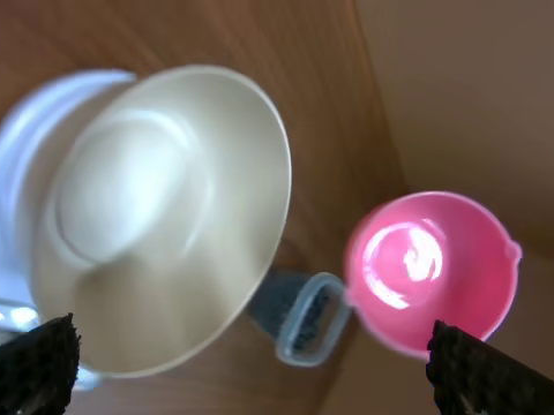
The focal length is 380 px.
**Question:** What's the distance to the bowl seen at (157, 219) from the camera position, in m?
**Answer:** About 0.256 m.

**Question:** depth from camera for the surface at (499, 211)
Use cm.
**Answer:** 70.9 cm or so.

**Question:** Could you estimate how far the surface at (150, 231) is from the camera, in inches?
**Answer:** 10.0 in, roughly.

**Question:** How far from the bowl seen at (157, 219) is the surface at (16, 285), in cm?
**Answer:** approx 9.1 cm

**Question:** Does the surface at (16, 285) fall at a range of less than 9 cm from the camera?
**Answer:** no

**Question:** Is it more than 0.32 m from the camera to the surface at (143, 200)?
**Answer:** no

